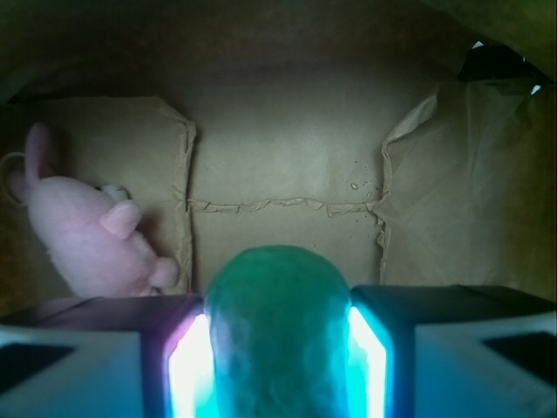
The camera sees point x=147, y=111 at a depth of 5 inches.
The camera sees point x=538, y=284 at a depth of 5 inches.
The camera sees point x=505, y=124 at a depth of 5 inches.
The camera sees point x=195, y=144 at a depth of 6 inches.
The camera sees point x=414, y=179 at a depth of 6 inches.
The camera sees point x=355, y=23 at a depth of 5 inches.
